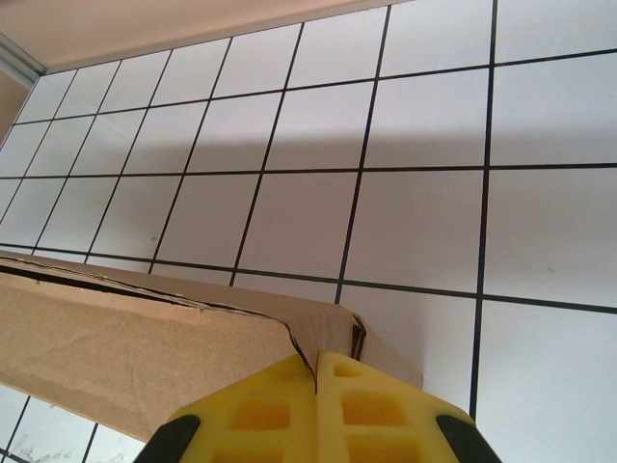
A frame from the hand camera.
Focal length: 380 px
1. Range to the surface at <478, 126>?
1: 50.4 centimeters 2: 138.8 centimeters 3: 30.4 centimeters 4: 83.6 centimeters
3
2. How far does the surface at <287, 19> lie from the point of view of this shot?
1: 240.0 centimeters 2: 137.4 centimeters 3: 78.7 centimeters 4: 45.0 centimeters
4
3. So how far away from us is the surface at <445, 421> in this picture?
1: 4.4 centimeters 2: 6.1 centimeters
2
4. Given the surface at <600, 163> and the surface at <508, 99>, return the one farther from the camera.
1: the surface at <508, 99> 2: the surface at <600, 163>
1
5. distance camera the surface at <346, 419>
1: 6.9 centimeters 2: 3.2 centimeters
1
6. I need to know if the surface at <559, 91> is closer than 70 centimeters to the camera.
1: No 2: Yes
2
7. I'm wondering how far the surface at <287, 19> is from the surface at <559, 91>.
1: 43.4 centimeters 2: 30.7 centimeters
2
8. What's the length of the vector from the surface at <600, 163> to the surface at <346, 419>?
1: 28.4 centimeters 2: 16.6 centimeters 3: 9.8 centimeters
1
